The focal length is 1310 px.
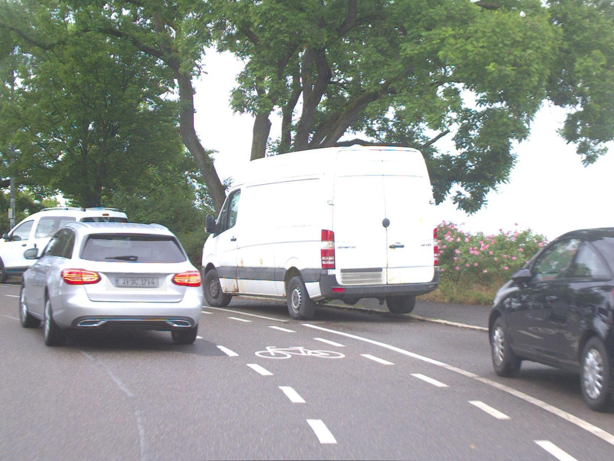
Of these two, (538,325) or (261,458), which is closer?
(261,458)

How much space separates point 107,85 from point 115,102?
2.31ft

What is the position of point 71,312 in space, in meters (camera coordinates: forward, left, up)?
(14.24, 2.55, -0.88)

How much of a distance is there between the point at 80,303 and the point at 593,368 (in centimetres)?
598

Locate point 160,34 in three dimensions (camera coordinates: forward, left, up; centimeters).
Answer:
(3970, 442, 589)

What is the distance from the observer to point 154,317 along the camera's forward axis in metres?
14.3

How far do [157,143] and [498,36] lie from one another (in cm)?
1654

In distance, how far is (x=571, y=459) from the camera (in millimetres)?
8367

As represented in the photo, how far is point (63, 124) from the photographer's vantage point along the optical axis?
1493 inches

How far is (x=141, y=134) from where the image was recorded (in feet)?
125

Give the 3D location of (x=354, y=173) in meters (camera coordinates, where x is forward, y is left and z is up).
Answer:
(19.38, -0.69, 0.83)

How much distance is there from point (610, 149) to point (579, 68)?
7.94m

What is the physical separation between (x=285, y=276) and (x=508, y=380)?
8837mm

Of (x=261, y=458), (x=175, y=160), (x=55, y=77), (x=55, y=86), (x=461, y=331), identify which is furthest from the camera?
(x=55, y=86)

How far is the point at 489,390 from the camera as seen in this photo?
1196 cm

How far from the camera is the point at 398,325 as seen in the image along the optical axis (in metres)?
18.6

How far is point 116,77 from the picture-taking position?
121 ft

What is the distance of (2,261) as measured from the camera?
32109 millimetres

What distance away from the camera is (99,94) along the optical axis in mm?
37042

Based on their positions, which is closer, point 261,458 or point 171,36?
point 261,458

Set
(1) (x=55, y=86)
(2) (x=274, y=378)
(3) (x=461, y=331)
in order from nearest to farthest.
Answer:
(2) (x=274, y=378) < (3) (x=461, y=331) < (1) (x=55, y=86)

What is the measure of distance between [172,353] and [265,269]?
7.51m

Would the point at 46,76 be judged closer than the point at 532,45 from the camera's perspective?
No
